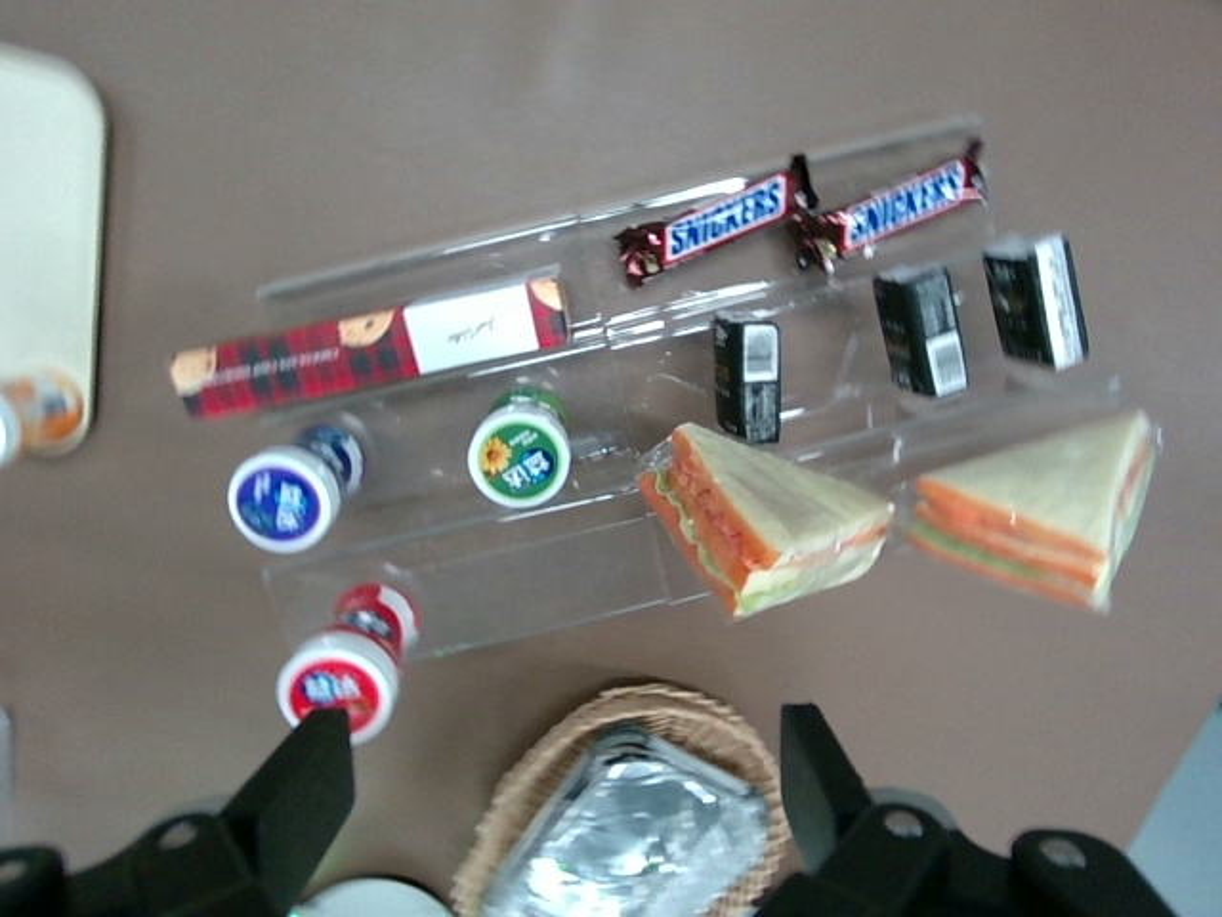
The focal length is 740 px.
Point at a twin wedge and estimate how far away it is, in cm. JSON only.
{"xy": [766, 516], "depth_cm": 34.1}
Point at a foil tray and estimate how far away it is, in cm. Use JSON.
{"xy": [623, 831], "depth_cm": 60.0}
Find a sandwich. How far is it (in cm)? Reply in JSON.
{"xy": [1041, 499], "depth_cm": 36.7}
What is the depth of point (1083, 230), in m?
0.548
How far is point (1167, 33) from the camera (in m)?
0.517
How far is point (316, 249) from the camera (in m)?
0.523
